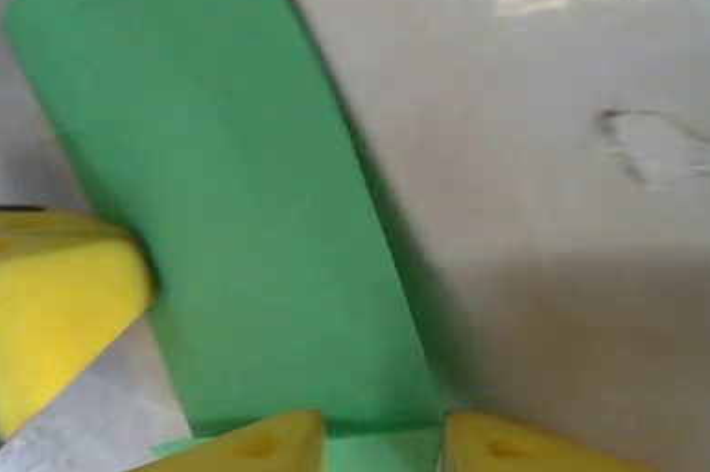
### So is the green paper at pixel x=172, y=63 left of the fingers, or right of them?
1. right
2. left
2

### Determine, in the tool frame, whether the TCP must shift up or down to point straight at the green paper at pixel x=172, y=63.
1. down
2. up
2

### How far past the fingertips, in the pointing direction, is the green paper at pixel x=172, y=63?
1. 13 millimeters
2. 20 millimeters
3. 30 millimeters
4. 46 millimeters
4

